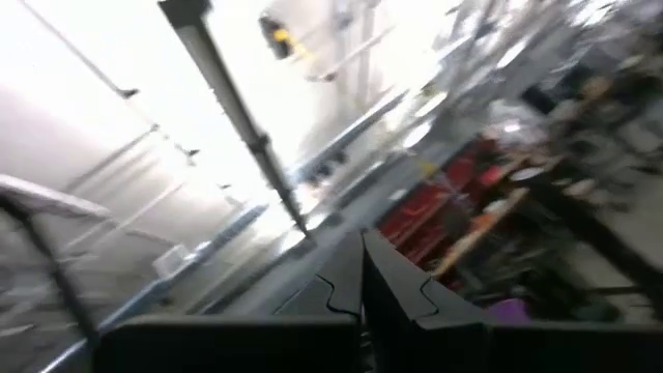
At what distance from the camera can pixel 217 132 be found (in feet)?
9.063

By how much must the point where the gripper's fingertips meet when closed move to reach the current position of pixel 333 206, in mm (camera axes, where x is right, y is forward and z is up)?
(-14, 4464, -235)

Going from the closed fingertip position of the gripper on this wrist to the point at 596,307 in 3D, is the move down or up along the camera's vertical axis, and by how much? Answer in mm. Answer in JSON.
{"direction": "down", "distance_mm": 678}

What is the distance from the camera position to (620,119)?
2709 mm

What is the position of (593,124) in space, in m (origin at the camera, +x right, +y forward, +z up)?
(2.163, 2.766, 0.526)

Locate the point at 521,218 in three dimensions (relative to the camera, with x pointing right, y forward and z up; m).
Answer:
(1.889, 3.349, -0.302)

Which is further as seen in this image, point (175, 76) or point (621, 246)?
point (175, 76)

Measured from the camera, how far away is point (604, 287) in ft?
7.175

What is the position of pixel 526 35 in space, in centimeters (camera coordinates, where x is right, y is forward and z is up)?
(209.6, 360.3, 164.9)

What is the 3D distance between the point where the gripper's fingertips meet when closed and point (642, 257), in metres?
2.175

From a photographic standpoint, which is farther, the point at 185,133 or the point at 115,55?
the point at 185,133

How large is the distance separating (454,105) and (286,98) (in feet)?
7.227

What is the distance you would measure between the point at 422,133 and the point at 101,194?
342.9 centimetres

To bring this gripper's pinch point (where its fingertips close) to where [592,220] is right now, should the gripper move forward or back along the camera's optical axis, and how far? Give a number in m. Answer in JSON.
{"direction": "forward", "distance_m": 1.572}

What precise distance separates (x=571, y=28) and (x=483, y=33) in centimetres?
88.5

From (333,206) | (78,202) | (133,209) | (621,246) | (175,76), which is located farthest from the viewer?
(333,206)

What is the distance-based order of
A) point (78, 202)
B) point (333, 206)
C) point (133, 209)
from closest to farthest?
point (78, 202)
point (133, 209)
point (333, 206)

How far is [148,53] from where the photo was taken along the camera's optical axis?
6.395 ft

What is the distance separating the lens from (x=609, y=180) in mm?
3093

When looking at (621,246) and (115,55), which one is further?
(115,55)

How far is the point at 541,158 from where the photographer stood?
2561 millimetres

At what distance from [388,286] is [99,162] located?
2861mm

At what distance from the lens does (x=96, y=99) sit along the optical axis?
2007mm

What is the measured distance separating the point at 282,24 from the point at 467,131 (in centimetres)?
251.6

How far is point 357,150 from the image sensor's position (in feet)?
13.632

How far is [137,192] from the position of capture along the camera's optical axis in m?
2.828

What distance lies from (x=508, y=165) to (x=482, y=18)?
148.3 centimetres
